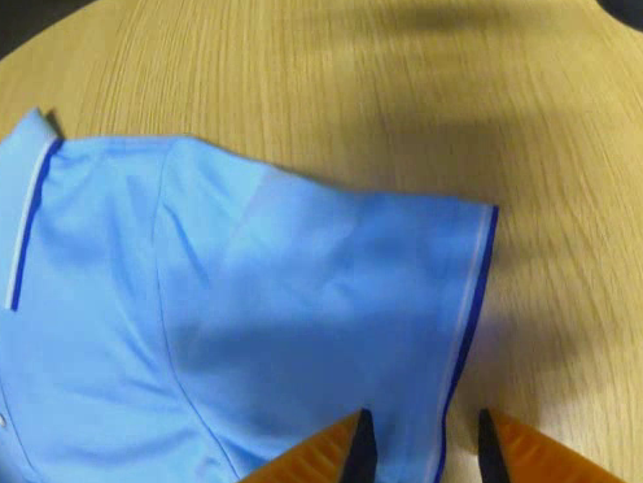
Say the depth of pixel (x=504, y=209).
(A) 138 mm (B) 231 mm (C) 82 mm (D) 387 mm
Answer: A
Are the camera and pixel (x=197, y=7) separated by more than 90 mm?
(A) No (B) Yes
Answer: B
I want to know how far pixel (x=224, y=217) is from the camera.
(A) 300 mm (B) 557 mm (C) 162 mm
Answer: C
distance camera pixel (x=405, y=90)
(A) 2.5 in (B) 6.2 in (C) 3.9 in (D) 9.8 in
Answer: B
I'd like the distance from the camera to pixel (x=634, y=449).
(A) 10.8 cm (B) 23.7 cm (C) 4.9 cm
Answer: A
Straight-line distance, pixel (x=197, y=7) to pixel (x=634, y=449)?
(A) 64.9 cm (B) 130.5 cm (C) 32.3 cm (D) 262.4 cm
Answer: C
